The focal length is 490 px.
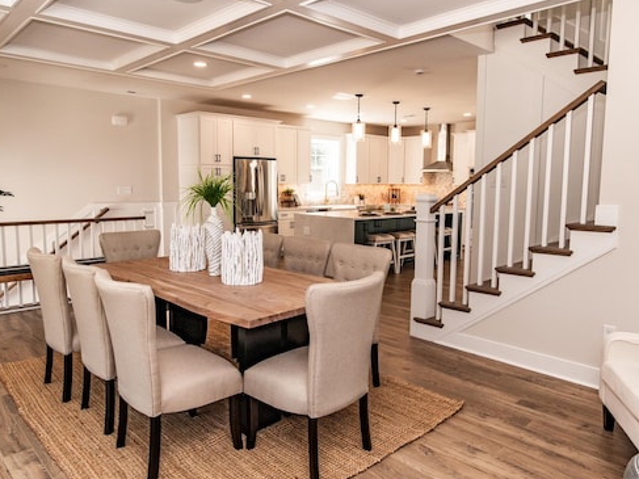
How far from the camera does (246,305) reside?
8.08 feet

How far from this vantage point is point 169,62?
502cm

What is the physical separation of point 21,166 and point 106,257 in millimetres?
2895

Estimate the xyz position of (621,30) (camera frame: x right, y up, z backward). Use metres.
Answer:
(1.93, 1.34, -3.11)

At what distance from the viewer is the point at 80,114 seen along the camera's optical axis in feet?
21.0

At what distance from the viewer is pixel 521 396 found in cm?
316

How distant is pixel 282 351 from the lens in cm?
279

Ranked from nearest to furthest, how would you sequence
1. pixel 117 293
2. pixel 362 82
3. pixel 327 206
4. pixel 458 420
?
pixel 117 293
pixel 458 420
pixel 362 82
pixel 327 206

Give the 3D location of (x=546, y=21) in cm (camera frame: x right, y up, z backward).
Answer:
(213, 205, -456)

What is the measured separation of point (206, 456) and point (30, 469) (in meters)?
0.82

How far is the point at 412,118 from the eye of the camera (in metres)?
8.93

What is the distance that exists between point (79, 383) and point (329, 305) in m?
2.22

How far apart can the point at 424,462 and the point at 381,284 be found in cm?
91

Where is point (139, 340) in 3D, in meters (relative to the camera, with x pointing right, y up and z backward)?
(-0.79, -0.44, -2.16)

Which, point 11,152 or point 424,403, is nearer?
point 424,403

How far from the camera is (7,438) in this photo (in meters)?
2.62

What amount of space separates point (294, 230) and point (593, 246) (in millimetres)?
5126

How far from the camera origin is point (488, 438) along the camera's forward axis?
8.71ft

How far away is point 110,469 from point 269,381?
0.86m

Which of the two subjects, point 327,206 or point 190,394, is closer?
point 190,394

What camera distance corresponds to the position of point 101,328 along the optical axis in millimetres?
2515

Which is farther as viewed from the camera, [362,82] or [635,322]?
[362,82]

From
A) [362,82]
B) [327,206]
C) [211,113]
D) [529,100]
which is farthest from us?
[327,206]
